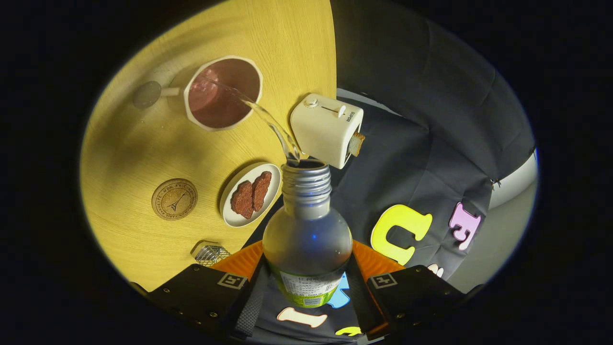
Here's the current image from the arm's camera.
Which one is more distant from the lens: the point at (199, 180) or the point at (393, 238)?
The point at (393, 238) is further away.

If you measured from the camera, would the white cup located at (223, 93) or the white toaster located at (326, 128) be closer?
The white cup is nearer.

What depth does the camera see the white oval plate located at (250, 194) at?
It's about 0.390 m away.

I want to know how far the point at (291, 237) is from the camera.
That's 0.090 m.

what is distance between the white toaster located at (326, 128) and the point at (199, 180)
Best guess: 0.308 m.

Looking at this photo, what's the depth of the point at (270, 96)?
Roughly 0.297 m.

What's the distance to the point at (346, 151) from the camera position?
I'd estimate 0.465 m.

